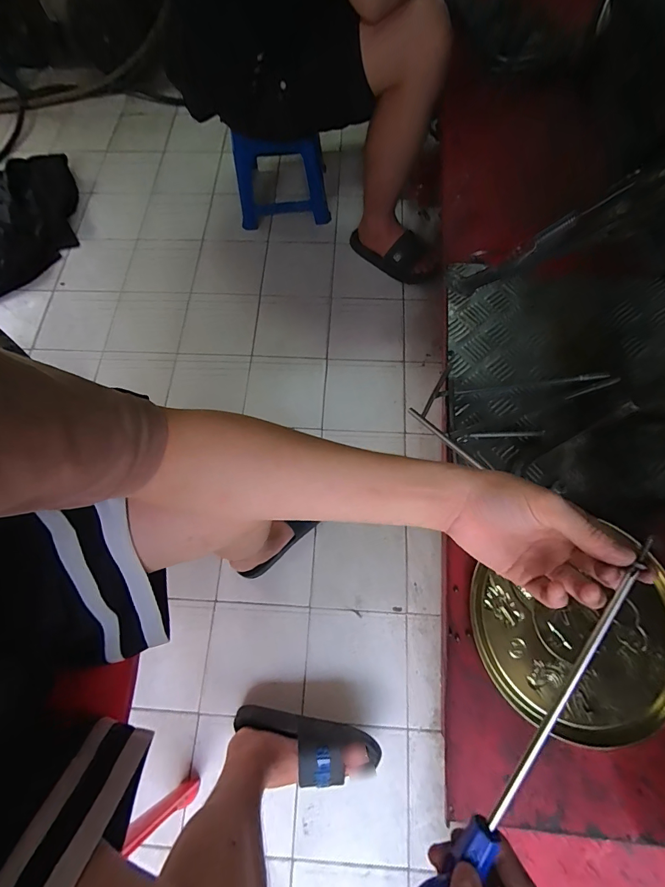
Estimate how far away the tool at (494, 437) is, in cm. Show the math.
Edges: (456, 437), (543, 434)
Physical span parallel to the image plane ≈ 12.8 cm
Apparent span = √((543 − 456)² + (437 − 434)²) = 87 px
Focal length ≈ 390 px
Distance = focal length × physical span ÷ apparent span = 390 × 12.8 ÷ 87 = 57.4 cm
